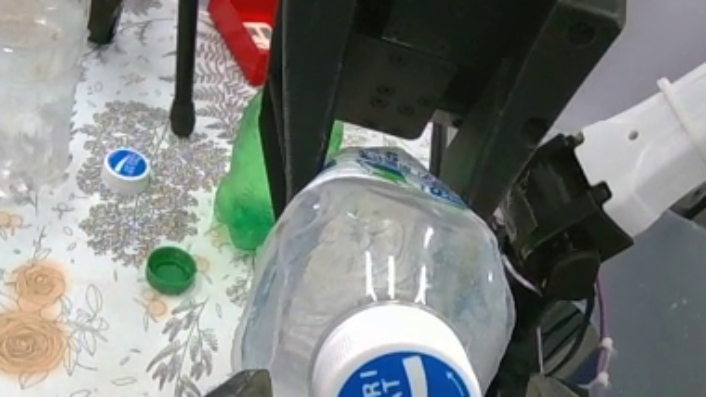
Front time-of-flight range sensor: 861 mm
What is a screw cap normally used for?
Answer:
Sealing a bottle
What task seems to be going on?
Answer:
Handling a capped plastic bottle
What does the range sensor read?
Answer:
The front time-of-flight range sensor reads 861 mm.
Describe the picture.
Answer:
A close view from above shows a clear plastic bottle with a blue-and-white cap in front of black robot parts, with a green bottle and two loose caps on a floral-patterned surface.
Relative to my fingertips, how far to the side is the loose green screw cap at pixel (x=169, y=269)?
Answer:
left 15.0 centimetres
